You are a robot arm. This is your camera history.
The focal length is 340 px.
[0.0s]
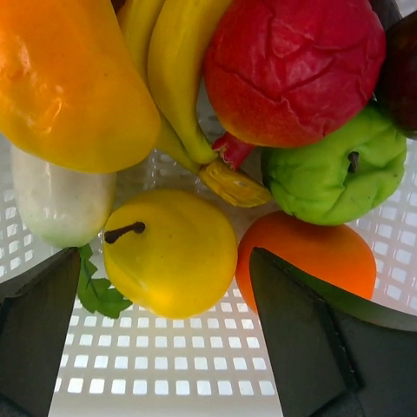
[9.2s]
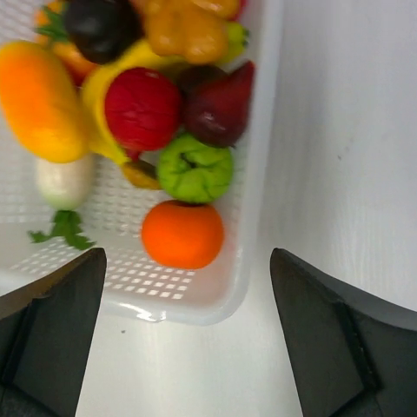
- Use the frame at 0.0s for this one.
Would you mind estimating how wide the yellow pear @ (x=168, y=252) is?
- about 0.075 m
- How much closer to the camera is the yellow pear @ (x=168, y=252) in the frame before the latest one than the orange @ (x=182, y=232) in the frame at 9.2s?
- 0.115 m
